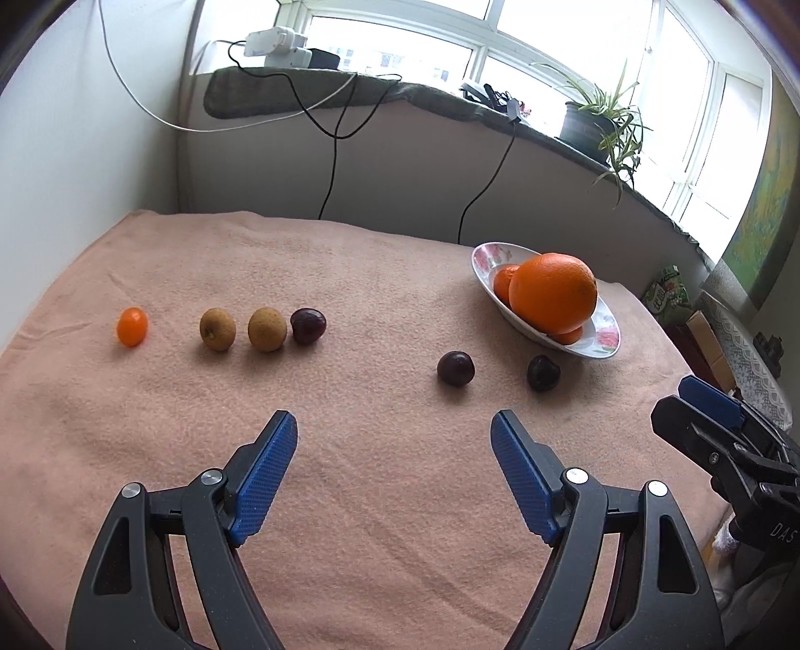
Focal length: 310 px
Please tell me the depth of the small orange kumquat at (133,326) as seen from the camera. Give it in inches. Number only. 6
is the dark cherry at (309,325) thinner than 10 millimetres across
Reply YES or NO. NO
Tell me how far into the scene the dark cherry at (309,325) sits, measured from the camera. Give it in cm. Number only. 19
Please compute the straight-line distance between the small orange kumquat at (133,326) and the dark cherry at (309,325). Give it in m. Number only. 0.13
